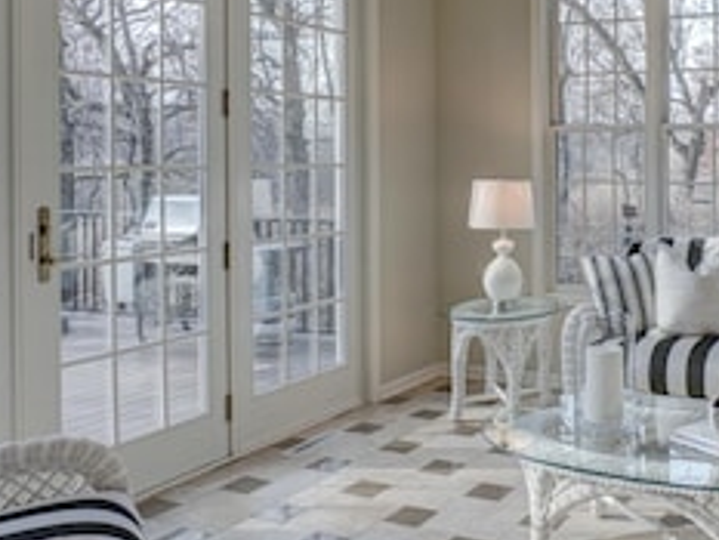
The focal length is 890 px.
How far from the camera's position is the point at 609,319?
4.04 meters

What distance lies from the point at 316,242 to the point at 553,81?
1.56 m

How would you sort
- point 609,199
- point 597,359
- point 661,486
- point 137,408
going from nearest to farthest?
1. point 661,486
2. point 597,359
3. point 137,408
4. point 609,199

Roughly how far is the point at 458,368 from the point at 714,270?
1.34 m

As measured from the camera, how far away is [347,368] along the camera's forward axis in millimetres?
4811

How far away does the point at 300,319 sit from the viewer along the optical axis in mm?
4502

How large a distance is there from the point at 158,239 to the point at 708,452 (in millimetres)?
2327

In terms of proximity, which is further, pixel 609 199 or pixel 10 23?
pixel 609 199

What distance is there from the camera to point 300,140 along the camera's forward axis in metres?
4.42

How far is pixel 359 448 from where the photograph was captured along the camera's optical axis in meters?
4.18

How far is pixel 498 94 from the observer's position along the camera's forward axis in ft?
16.3

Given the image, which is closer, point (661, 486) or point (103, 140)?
point (661, 486)

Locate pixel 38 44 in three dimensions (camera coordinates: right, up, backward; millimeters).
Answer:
(-1034, 780, -3322)

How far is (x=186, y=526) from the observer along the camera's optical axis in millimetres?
3512

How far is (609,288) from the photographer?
13.3 feet

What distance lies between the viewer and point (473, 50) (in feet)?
16.5

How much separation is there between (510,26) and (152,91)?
6.85 ft

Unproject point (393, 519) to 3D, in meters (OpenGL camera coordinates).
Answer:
(0.15, -0.87, -3.37)

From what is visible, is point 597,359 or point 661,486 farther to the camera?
point 597,359

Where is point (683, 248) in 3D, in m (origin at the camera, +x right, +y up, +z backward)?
(1.52, 0.09, -4.00)

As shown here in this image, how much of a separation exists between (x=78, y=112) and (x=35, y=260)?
0.54m

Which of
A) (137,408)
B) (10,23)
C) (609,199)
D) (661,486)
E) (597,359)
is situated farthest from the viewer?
(609,199)

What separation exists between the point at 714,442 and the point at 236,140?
2.44 m
